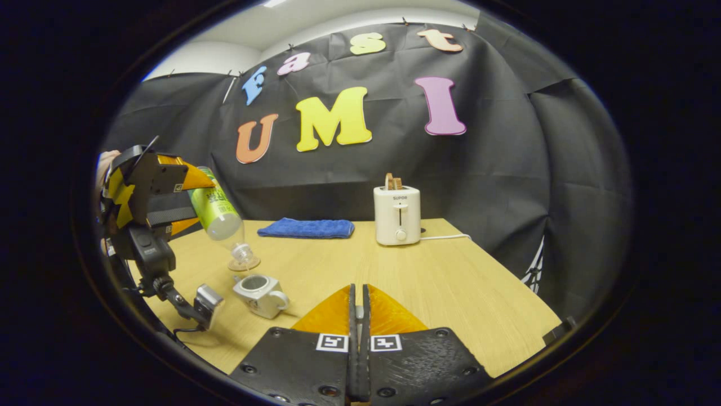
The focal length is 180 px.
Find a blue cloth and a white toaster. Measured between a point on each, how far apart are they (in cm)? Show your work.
Blue cloth: pixel (316, 229), depth ≈ 60.7 cm
White toaster: pixel (396, 203), depth ≈ 45.4 cm
Offset in the image plane ≈ 26.5 cm
Depth offset = 60.7 - 45.4 = 15.3 cm
Straight-line distance = √(offset in the image plane² + depth offset²) = √(26.5² + 15.3²) = 30.6 cm
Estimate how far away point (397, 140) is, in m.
0.625
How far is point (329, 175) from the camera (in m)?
0.727
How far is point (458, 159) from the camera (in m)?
0.580
